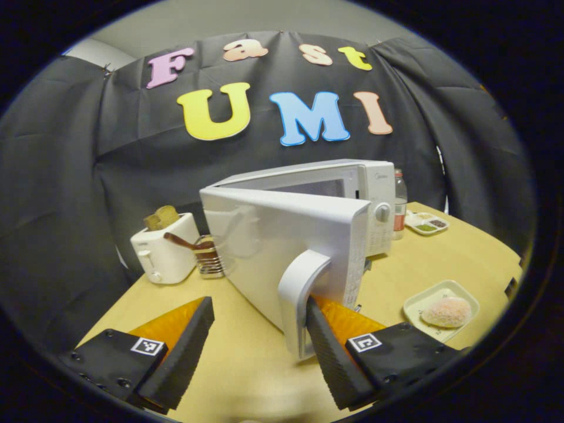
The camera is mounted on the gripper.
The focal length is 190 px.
What's the distance to pixel (x=111, y=180) from the camera position, in millimetres?
Answer: 604
Measure the straight-line distance from pixel (x=170, y=316) to pixel (x=320, y=153). Give it in millimetres.
Answer: 886
Can you tell how far pixel (x=320, y=153) is from the camera, in millimetres?
Answer: 842
Is it the case that pixel (x=170, y=316) is closer to the camera than pixel (x=167, y=188)? Return a boolean.
Answer: true
